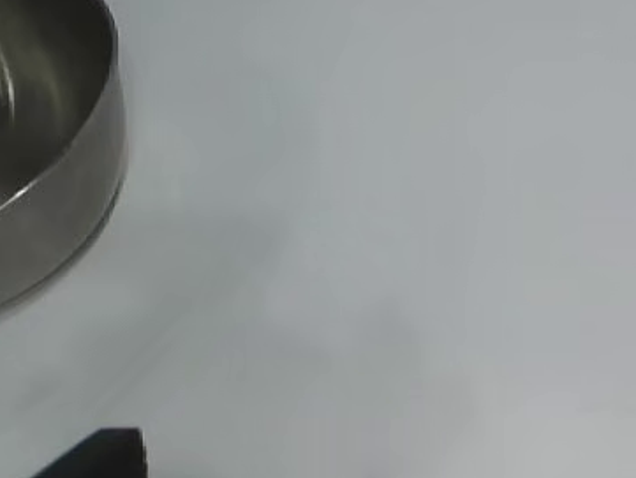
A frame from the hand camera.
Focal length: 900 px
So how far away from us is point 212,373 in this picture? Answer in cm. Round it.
Its depth is about 37 cm.
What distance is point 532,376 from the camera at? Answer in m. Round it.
It's roughly 0.35 m from the lens.
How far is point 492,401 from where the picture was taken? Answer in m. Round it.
Depth: 0.35 m.
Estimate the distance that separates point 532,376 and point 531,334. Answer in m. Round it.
It comes to 0.02 m.
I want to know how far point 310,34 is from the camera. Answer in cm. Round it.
Close to 52 cm.
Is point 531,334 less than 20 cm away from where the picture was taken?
no
